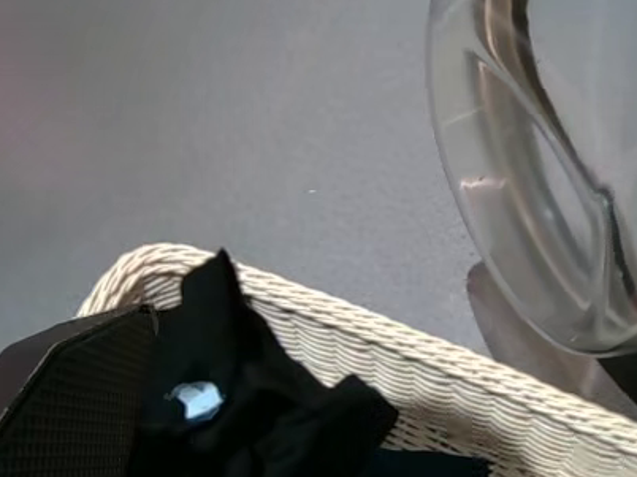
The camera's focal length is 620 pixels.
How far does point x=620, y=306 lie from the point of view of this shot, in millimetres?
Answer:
Maybe 285 mm.
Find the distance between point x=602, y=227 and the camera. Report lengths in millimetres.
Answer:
Around 292 mm.
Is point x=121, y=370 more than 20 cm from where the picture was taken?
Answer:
No.
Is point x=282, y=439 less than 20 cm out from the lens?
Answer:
No.
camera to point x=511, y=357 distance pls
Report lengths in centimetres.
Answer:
The depth is 67.1 cm.
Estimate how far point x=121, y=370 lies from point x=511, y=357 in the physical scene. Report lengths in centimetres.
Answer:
Straight line: 63.7 cm.
